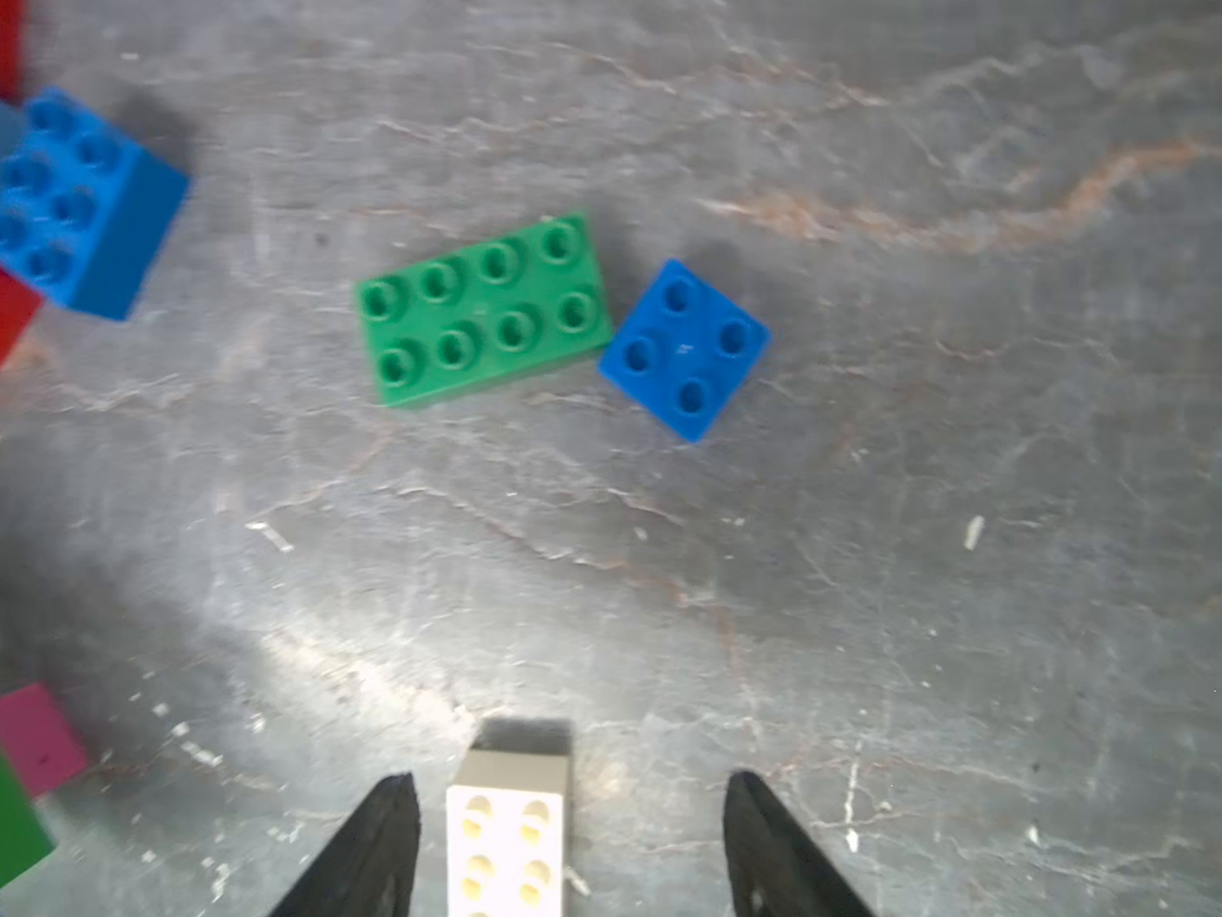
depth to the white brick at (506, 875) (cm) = 15.1
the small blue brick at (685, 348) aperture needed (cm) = 3.2
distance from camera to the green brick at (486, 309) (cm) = 14.1
